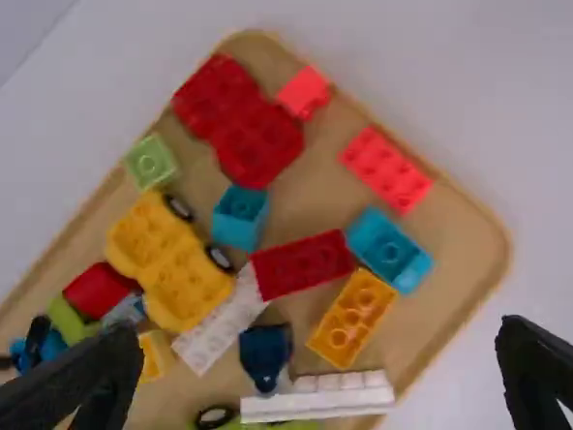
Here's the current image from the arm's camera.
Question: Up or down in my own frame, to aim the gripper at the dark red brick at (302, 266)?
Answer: Go down.

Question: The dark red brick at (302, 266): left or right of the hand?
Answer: Left, no doubt.

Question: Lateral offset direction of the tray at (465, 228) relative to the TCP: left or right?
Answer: right

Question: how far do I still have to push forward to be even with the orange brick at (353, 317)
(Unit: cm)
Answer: Still 12.6 centimetres.

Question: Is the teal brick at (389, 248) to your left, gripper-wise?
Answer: No

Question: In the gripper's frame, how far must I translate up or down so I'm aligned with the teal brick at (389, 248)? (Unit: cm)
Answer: The up/down move of the end effector in its own frame that lines it up with the teal brick at (389, 248) is 7.0 centimetres down.

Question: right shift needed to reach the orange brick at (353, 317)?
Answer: Yes

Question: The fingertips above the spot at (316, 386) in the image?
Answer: Yes.

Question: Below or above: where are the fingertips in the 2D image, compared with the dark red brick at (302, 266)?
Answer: The fingertips appear below the dark red brick at (302, 266) in the 2D image.

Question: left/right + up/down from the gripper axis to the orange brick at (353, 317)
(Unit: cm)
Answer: You'd move 2.4 centimetres to the right and 11.1 centimetres down.

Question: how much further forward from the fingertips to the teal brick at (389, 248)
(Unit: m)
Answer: About 0.148 metres along the axis.

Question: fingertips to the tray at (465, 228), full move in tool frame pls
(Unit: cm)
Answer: Measured from the fingertips in the gripper's frame, the tray at (465, 228) lies 10.7 centimetres to the right, 6.6 centimetres down and 16.9 centimetres forward.

